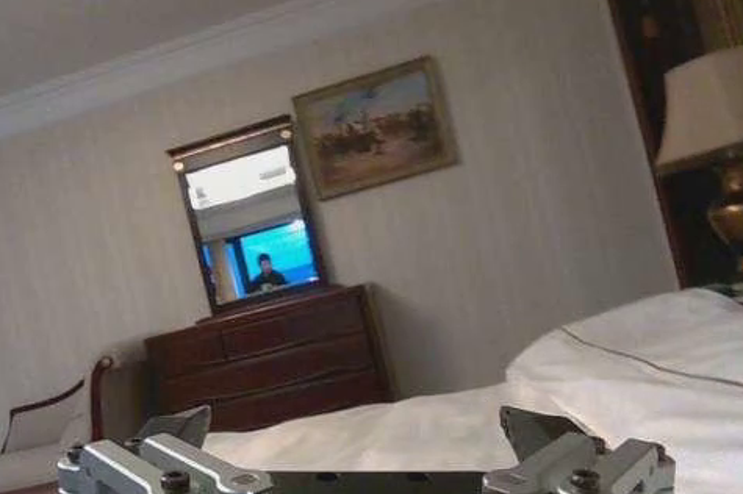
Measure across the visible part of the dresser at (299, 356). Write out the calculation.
Physical span: about 116.9 cm
Edge pixels: (154, 386), (381, 340)
Apparent span = sqrt((381 - 154)^2 + (386 - 340)^2) = 232 px
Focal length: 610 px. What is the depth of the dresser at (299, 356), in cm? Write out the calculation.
Depth = focal length * physical span / apparent span = 610 * 116.9 / 232 = 307.4 cm
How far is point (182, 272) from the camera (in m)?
3.58
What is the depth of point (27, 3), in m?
2.72
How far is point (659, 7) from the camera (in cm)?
296.4
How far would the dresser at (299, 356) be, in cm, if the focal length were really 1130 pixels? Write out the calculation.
Depth = focal length * physical span / apparent span = 1130 * 116.9 / 232 = 569.4 cm
